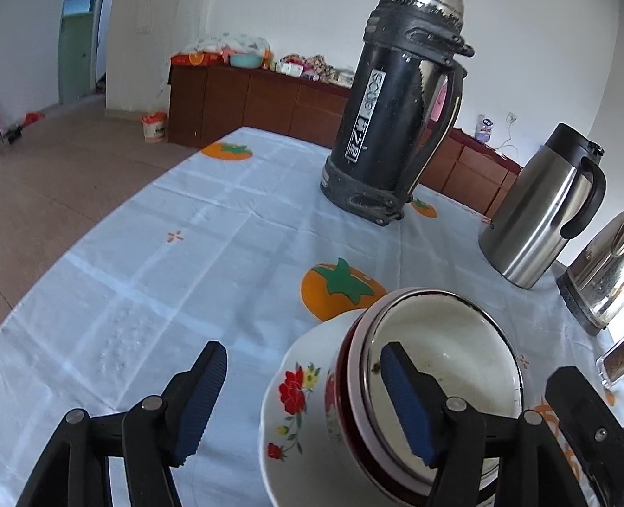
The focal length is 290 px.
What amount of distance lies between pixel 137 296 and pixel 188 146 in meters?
2.532

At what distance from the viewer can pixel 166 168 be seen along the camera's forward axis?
1.955 m

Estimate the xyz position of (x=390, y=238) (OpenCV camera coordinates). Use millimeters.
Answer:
(101, -20, 356)

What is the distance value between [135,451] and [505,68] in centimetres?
263.9

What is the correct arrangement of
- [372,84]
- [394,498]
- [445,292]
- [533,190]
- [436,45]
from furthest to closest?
[533,190], [372,84], [436,45], [445,292], [394,498]

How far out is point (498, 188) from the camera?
1763 millimetres

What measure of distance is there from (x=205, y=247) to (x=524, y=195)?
0.429 metres

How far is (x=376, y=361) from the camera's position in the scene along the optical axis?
120mm

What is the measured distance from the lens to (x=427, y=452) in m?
0.059

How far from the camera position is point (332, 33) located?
1799 millimetres

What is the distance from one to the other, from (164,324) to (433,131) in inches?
13.23

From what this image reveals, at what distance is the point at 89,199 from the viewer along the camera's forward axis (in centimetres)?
148.7

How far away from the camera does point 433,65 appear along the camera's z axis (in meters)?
0.241

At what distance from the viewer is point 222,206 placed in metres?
0.323

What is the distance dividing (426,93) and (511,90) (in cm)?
228.9

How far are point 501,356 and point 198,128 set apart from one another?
2.590m

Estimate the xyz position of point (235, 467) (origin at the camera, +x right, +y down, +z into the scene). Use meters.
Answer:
(-0.045, 0.128, 0.132)

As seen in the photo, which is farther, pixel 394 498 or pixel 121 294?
pixel 121 294

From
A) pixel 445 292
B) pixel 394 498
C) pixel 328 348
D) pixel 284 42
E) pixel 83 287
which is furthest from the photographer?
pixel 284 42

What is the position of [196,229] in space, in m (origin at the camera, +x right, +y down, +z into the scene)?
(-0.121, -0.026, 0.282)

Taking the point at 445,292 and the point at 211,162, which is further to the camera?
the point at 211,162

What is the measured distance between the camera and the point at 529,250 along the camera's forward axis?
33.5cm

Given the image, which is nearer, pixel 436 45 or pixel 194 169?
pixel 436 45
